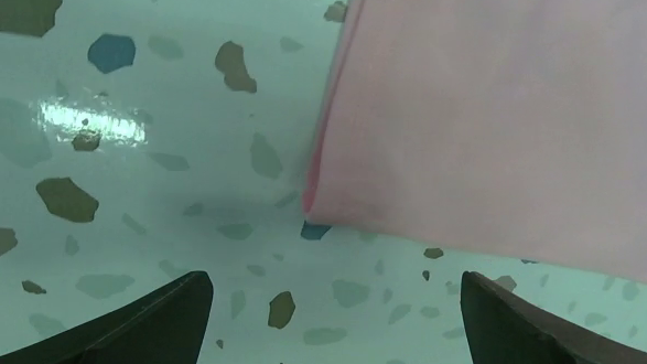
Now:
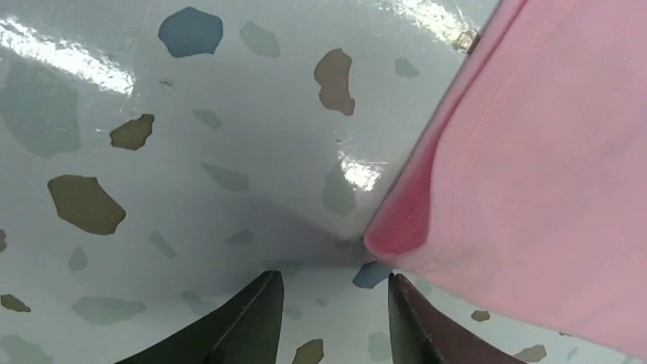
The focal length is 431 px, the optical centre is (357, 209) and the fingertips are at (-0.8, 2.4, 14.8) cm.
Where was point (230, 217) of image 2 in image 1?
[181, 193]
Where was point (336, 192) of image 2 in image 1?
[263, 159]
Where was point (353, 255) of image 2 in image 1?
[294, 211]
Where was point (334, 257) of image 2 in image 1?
[278, 216]
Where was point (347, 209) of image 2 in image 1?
[276, 171]
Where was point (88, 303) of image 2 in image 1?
[88, 281]
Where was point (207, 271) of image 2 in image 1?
[174, 242]
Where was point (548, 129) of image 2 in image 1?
[436, 72]
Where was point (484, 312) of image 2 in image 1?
[436, 249]
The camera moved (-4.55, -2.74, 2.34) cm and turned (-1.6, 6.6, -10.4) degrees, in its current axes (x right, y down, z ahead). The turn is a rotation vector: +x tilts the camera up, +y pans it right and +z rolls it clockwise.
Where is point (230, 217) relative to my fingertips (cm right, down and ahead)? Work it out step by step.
Same point in image 1: (181, 193)
Lens distortion: small
With the camera's turn undone = (181, 193) rotated by (1.6, -6.6, 10.4) degrees = (127, 142)
Disparity in x = 127 - 230 = -103 px
Pixels from centre = 127 - 357 = -230 px
Depth = (focal length × move right - pixels from centre × move ahead) / disparity = (431 × (-4.55) - (-230) × 2.34) / (-103) = (-1961.05 - (-538.2)) / (-103) = -1422.85 / (-103) = 13.8 cm
Right of the camera = (x - centre x) × depth / focal length = (230 - 357) × 13.8 / 431 = -4.1 cm
Down from the camera = (y - centre y) × depth / focal length = (217 - 209) × 13.8 / 431 = 0.3 cm
From the fingertips = (right, down, depth) - fingertips = (-4.1, 0.3, 13.8) - (-0.8, 2.4, 14.8) = (-3.3, -2.1, -1.0) cm
Would closing now pinch that exact spot? no
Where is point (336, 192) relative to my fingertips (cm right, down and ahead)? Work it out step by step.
Same point in image 1: (263, 159)
Lens distortion: small
With the camera's turn undone = (263, 159) rotated by (1.6, -6.6, 10.4) degrees = (221, 124)
Disparity in x = 221 - 336 = -115 px
Pixels from centre = 221 - 357 = -136 px
Depth = (focal length × move right - pixels from centre × move ahead) / disparity = (431 × (-4.55) - (-136) × 2.34) / (-115) = (-1961.05 - (-318.24)) / (-115) = -1642.81 / (-115) = 14.3 cm
Right of the camera = (x - centre x) × depth / focal length = (336 - 357) × 14.3 / 431 = -0.7 cm
Down from the camera = (y - centre y) × depth / focal length = (192 - 209) × 14.3 / 431 = -0.6 cm
From the fingertips = (right, down, depth) - fingertips = (-0.7, -0.6, 14.3) - (-0.8, 2.4, 14.8) = (0.1, -3.0, -0.5) cm
Would closing now pinch that exact spot? no
